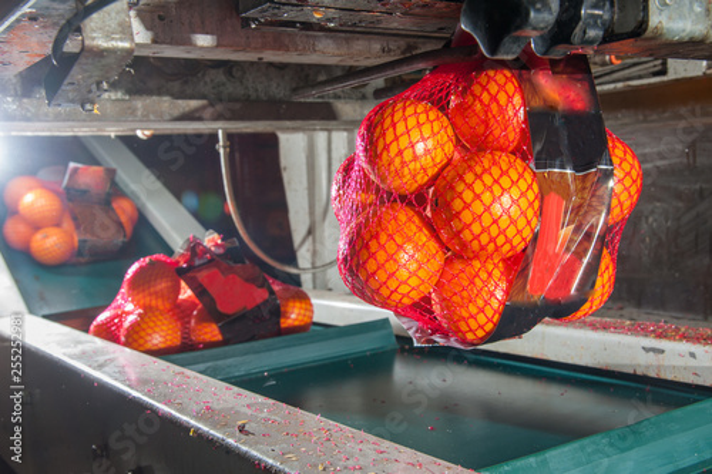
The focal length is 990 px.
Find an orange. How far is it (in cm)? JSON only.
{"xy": [486, 205], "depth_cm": 65.5}
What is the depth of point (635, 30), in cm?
53.5
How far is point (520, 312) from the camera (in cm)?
66.4
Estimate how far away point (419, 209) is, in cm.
70.6
